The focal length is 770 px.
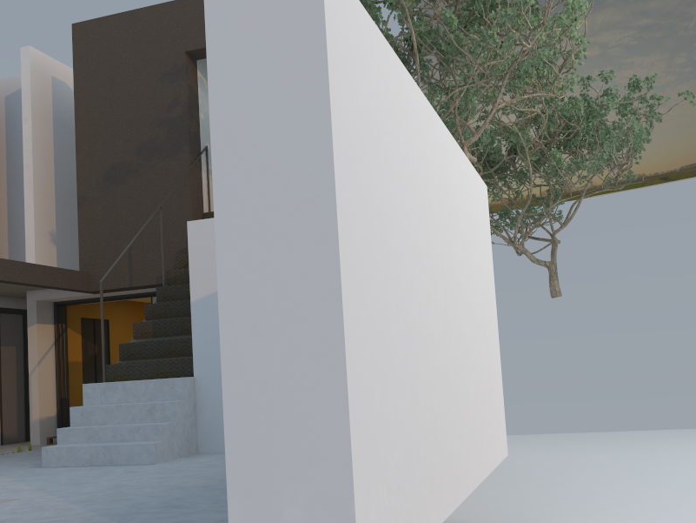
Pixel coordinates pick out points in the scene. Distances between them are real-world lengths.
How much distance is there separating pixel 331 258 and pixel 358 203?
37cm

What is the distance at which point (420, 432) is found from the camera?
359 centimetres

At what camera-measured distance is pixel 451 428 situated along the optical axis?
4296 millimetres

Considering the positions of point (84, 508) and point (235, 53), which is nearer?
point (235, 53)

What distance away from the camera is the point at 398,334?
338 centimetres

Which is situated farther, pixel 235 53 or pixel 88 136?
pixel 88 136

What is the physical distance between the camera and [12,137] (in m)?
12.5

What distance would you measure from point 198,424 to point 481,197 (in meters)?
3.39

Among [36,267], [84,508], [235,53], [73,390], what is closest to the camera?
[235,53]

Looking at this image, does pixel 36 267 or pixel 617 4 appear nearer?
pixel 36 267

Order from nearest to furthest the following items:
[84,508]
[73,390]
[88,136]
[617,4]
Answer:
1. [84,508]
2. [88,136]
3. [73,390]
4. [617,4]

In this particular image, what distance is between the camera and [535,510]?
23.8 ft

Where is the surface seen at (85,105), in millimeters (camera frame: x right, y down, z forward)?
(-3595, -2124, 10732)

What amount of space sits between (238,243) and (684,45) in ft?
60.8

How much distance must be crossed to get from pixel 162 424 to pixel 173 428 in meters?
0.14

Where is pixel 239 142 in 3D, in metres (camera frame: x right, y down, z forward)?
(-0.40, -0.44, 2.90)

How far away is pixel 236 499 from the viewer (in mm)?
2736

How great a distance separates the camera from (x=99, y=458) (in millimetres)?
6702

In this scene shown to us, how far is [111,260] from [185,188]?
1421 mm

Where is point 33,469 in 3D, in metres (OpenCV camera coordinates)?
(-2.79, 1.85, 6.78)

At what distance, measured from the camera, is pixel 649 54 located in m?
19.0

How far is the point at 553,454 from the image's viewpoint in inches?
450

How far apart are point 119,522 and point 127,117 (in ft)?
25.0
